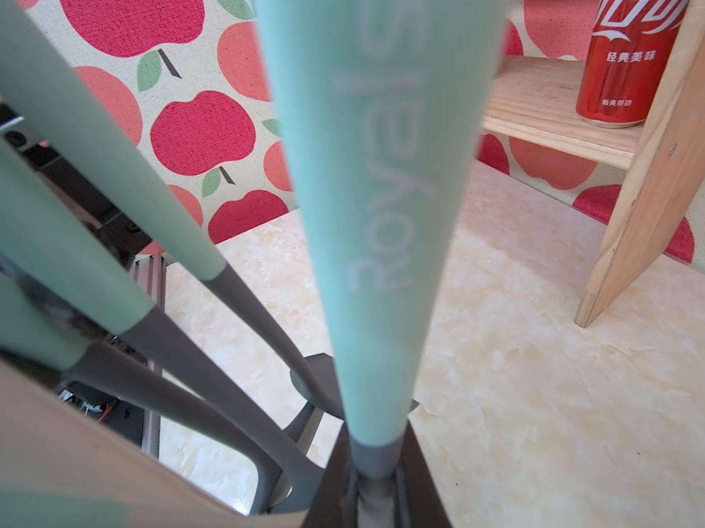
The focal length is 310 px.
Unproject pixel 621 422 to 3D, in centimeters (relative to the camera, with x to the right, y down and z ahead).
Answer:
(27.1, 14.9, 29.8)

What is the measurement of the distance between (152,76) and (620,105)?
666 mm

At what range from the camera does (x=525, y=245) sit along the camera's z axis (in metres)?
0.491

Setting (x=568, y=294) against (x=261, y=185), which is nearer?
(x=568, y=294)

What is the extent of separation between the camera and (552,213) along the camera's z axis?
1.728 ft

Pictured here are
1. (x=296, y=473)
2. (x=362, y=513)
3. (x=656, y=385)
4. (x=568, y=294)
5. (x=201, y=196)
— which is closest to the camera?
(x=362, y=513)

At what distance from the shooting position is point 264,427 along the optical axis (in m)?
0.137

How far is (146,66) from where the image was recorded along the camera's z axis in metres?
0.541

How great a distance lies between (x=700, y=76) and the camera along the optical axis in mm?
203

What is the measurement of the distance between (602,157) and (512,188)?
1.167 feet

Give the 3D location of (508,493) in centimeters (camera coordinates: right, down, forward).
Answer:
(14.6, 20.0, 28.5)

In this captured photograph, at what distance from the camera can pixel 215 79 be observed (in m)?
0.584

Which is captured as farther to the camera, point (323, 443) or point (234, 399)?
point (323, 443)

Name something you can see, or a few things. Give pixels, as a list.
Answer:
- spatula (381,206)

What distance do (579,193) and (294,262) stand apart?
1.737 feet

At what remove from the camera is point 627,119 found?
0.259 metres

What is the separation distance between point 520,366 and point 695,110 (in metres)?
0.274

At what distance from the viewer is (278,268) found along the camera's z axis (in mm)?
591
